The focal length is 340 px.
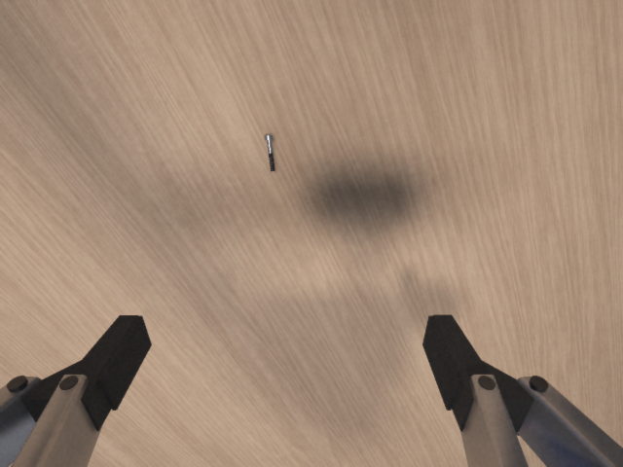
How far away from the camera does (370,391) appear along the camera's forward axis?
295mm

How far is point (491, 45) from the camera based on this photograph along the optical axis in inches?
7.04

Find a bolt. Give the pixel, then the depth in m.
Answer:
(270, 150), 0.193 m

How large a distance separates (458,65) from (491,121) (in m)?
0.038

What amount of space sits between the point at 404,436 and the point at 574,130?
0.964 feet

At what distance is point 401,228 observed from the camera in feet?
0.738

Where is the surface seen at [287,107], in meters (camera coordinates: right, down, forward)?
(-0.013, -0.070, 0.188)

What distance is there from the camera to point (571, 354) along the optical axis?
0.287 meters

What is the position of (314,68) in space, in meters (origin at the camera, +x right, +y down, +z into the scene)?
(0.002, -0.088, 0.180)

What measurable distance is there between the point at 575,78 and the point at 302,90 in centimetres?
15.3

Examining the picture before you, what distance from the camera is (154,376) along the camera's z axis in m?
0.274

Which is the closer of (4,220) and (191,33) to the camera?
(191,33)

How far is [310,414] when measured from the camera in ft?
1.002

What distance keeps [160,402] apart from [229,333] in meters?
0.100

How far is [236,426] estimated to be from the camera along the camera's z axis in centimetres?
30.7

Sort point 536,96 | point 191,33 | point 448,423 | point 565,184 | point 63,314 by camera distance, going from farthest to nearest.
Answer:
point 448,423 > point 63,314 > point 565,184 > point 536,96 > point 191,33

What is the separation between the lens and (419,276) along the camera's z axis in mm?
243

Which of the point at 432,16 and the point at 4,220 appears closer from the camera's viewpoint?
the point at 432,16
